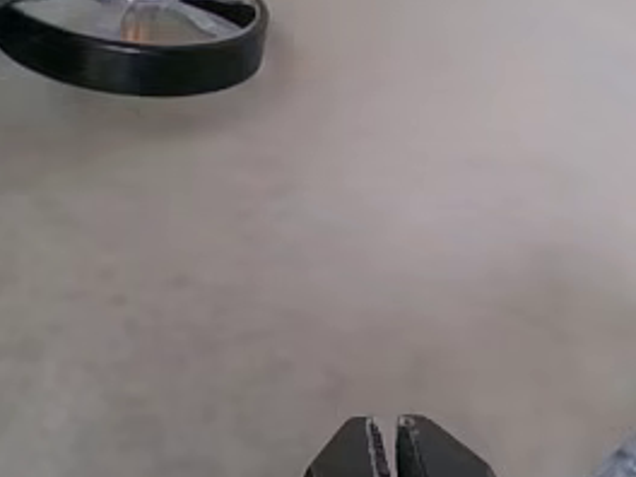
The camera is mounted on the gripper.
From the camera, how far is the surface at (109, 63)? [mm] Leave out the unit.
255
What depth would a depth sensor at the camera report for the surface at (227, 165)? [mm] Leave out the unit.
272
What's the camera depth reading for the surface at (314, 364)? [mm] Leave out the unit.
224
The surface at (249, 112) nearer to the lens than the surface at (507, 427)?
no
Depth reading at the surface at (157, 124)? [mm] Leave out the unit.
283
